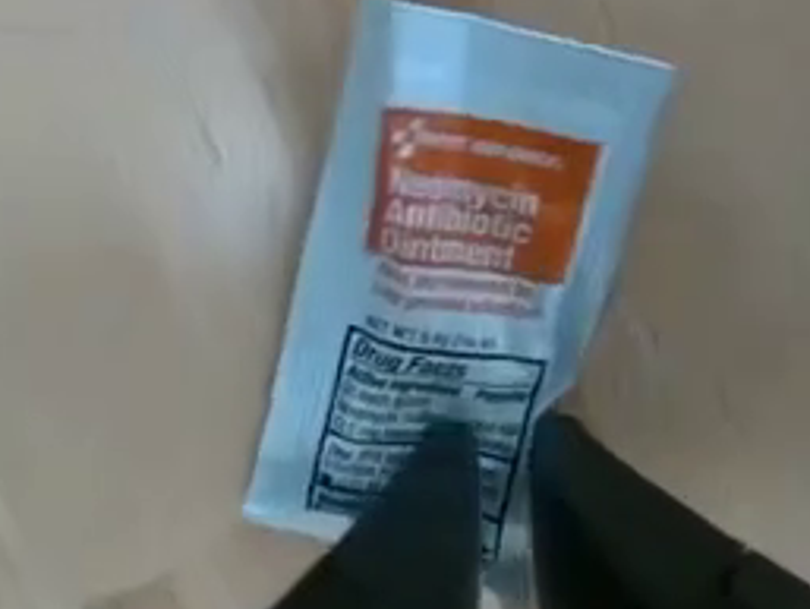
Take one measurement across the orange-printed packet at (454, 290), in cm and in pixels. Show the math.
Physical span ≈ 2.6 cm
Edges: (305, 254), (593, 324)
Span in the image = √((593 - 305)² + (324 - 254)²) = 296 px
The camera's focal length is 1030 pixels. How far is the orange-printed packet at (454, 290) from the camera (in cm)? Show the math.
Depth = focal length × physical span / span in the image = 1030 × 2.6 / 296 = 9.0 cm
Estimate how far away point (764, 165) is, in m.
0.090
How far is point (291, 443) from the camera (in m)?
0.097
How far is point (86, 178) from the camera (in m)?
0.091
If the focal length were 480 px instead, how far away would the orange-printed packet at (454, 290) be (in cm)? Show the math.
Depth = focal length × physical span / span in the image = 480 × 2.6 / 296 = 4.2 cm
